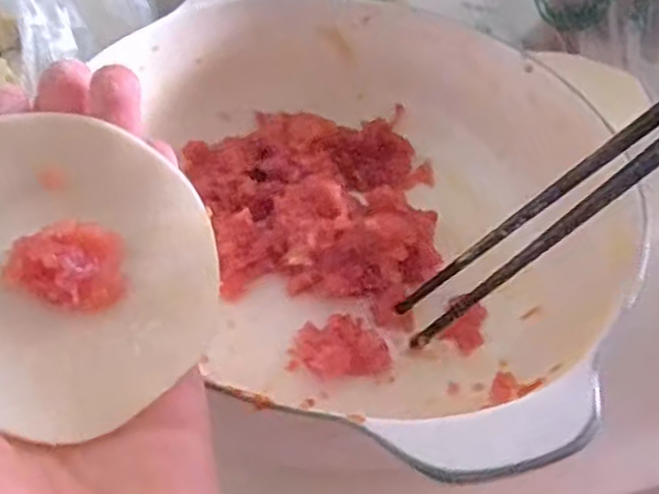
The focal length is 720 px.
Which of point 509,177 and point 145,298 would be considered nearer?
point 145,298

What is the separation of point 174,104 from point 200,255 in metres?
0.175

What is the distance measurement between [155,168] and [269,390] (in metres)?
0.120

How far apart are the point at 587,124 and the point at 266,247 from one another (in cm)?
14.1

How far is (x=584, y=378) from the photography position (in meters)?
0.208

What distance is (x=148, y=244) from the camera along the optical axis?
16.9 cm

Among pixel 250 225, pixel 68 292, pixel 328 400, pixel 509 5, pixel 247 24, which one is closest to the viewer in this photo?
pixel 68 292

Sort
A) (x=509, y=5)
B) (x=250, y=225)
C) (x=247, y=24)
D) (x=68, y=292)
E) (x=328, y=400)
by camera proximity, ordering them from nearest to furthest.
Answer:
(x=68, y=292), (x=328, y=400), (x=250, y=225), (x=247, y=24), (x=509, y=5)

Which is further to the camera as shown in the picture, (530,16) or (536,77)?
(530,16)

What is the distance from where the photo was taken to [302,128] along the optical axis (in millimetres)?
331

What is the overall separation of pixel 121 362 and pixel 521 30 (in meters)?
0.356

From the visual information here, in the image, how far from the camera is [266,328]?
287 millimetres

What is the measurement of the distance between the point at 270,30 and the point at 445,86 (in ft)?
0.283

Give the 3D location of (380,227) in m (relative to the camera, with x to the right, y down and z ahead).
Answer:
(0.020, -0.008, 0.287)

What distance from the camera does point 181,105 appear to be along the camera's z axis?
1.086 feet

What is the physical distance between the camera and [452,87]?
341 millimetres

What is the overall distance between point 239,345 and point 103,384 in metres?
0.129

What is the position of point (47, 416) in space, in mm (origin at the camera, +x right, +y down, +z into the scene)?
(-58, 35, 145)

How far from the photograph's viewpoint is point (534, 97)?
1.038ft

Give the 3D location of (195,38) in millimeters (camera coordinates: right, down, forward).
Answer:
(-61, -94, 323)

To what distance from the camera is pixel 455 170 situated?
0.346 meters

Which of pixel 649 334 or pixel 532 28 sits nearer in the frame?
pixel 649 334

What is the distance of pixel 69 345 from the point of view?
15.6 cm
